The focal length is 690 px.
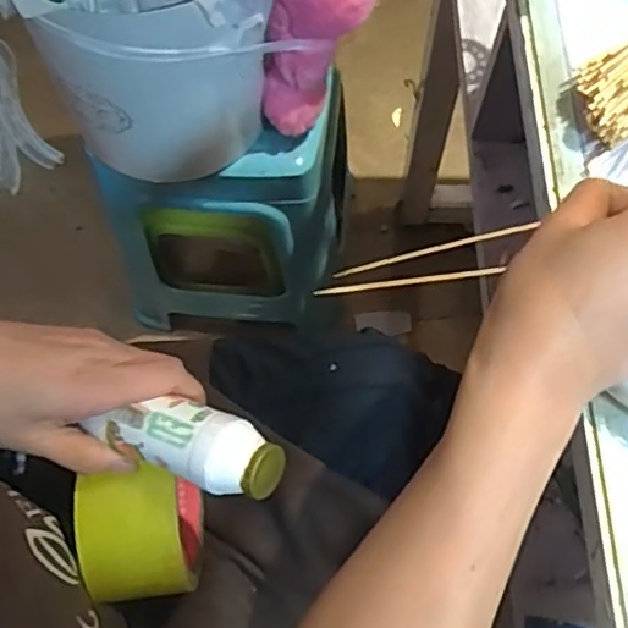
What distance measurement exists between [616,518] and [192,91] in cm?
52.5

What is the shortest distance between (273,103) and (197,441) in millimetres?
490

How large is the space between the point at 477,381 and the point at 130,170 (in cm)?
60.0

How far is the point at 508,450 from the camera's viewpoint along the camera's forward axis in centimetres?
26.6

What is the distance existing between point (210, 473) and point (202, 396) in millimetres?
53

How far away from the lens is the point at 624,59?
0.385m

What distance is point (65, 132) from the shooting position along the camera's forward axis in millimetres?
1338

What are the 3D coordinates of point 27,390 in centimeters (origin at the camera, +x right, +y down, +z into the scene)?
(-13.3, 3.5, 34.2)

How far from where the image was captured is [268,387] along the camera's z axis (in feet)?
1.564

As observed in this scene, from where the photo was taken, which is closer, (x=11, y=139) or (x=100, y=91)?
(x=100, y=91)

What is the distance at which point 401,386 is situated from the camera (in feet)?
1.537

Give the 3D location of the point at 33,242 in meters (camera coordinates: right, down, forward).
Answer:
(-0.510, -0.133, 1.321)

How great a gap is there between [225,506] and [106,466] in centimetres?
12.3

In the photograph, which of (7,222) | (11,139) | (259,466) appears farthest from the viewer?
(7,222)

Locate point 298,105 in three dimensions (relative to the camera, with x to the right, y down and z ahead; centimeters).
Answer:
(-1.6, -22.3, 73.9)

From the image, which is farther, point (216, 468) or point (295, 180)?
point (295, 180)

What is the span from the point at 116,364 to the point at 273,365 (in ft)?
0.461

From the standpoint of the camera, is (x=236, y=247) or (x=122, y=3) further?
(x=236, y=247)

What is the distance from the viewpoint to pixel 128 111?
665 mm

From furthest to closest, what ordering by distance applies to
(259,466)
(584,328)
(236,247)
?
(236,247) → (259,466) → (584,328)

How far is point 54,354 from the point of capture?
13.90 inches

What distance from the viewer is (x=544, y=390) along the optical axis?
0.868 ft

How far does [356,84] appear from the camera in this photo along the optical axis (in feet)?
4.524
